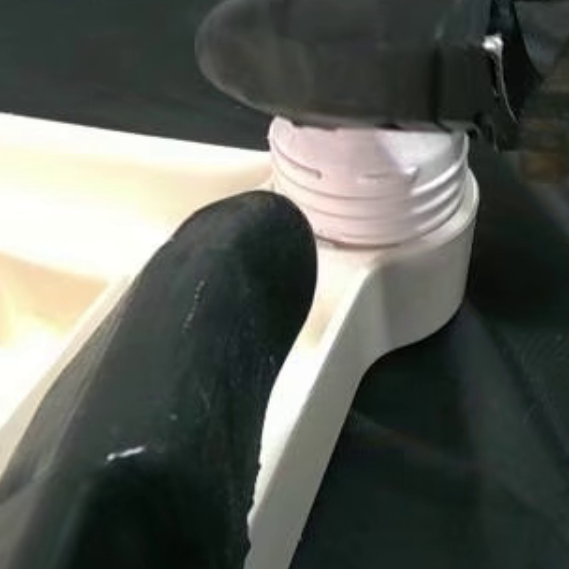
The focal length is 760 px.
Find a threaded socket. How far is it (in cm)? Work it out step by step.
Pixel: (369, 204)
Edges: (276, 181), (466, 195)
Apparent size = sqrt((466 - 276)^2 + (195 - 181)^2) = 191 px
Real size: about 5.1 cm
Distance from the camera = focal length * real size / apparent size = 760 * 5.1 / 191 = 20.3 cm
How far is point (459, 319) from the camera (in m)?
0.245
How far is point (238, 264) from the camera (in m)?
0.080
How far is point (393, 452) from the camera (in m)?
0.209
